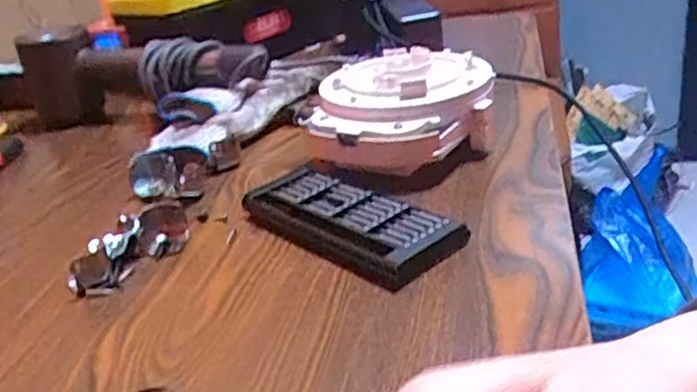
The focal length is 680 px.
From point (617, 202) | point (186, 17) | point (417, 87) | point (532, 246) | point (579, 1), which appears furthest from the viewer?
point (579, 1)

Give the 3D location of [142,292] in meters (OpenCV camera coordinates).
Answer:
(-0.126, 0.059, 0.415)

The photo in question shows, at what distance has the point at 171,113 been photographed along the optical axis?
642mm

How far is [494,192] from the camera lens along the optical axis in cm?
47.0

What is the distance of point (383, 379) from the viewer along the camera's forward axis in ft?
1.055

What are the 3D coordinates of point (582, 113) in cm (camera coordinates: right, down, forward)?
(55.4, -19.7, 161.1)

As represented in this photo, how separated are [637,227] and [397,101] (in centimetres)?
87.6

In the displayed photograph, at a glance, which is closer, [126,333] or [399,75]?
[126,333]

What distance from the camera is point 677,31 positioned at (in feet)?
5.471

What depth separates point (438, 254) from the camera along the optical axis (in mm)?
400

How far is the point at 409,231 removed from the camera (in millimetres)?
410

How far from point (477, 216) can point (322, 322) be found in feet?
0.440

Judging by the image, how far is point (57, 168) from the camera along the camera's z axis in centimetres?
57.2

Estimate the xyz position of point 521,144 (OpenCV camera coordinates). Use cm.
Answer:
(13.8, -4.1, 54.2)

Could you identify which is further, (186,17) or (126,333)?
(186,17)

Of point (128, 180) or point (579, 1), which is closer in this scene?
point (128, 180)

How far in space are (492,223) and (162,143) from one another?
325 mm

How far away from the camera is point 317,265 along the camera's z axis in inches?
16.43

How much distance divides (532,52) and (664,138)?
42.23 inches

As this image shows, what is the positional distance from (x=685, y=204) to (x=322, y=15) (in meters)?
1.254

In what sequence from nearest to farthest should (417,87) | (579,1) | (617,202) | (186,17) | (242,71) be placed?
(417,87) → (242,71) → (186,17) → (617,202) → (579,1)

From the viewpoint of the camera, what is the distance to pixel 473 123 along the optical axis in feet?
1.665

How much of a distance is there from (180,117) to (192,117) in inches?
0.46
